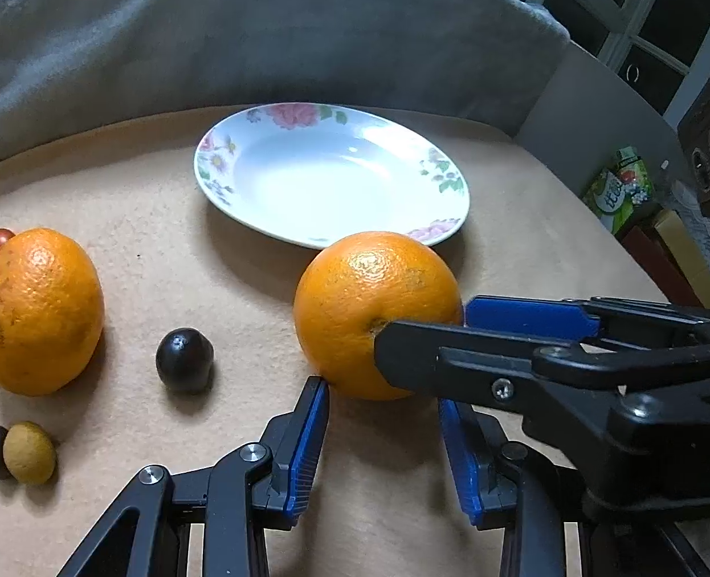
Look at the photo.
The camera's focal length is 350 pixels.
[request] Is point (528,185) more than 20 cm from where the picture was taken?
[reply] yes
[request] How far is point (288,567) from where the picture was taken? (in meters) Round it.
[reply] 0.09 m
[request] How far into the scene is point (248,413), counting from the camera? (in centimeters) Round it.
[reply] 13 cm
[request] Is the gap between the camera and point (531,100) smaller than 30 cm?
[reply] no
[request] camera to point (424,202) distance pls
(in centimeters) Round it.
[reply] 23 cm
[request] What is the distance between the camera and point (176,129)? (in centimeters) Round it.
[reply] 23 cm
